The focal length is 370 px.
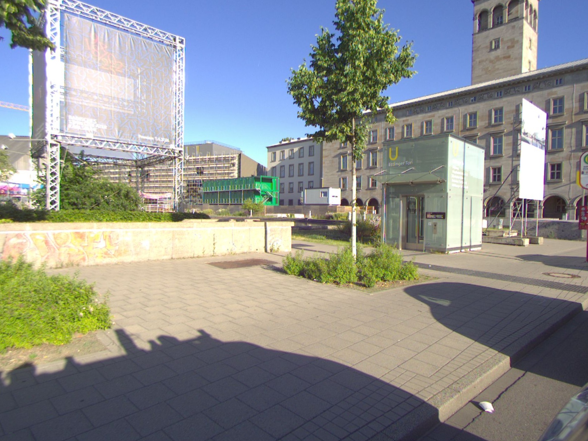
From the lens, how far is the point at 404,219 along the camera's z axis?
14805 mm

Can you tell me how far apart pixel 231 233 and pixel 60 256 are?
4.28 m

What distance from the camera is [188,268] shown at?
8.03m

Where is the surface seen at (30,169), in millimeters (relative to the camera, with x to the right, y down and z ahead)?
(-12142, -2257, 16671)

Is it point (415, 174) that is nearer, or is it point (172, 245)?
point (172, 245)

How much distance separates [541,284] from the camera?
767 centimetres

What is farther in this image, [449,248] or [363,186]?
[363,186]

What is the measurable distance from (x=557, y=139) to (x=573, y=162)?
711cm

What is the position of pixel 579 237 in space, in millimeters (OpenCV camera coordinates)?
(18491, 1067, 24031)

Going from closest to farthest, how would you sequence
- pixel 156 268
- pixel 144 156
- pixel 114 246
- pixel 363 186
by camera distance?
pixel 156 268
pixel 114 246
pixel 144 156
pixel 363 186

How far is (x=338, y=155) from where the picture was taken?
75388 millimetres

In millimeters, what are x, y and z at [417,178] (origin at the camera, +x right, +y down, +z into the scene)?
(4711, -1526, 14065)

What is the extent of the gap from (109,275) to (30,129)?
13920 mm

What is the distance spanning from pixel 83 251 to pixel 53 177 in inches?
280

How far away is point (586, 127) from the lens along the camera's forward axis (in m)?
46.0

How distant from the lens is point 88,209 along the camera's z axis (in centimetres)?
1309

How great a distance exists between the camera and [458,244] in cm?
1392

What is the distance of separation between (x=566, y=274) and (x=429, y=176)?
18.6 feet

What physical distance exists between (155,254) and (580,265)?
11.7 m

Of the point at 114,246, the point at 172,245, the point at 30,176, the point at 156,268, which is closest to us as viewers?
the point at 156,268

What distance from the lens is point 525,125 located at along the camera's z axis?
17.7m

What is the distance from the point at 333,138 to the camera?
27.9 ft
